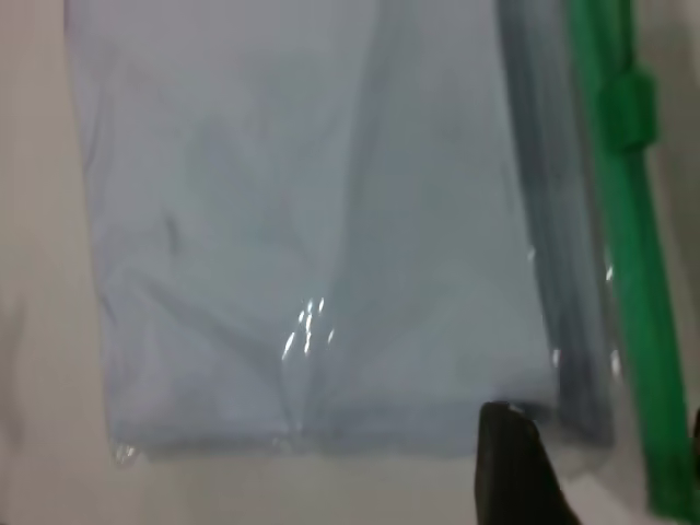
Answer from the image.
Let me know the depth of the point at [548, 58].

That's 14.8 centimetres.

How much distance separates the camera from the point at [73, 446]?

Roughly 35.0 centimetres from the viewpoint.

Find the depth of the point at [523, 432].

Looks like 10.9 centimetres.

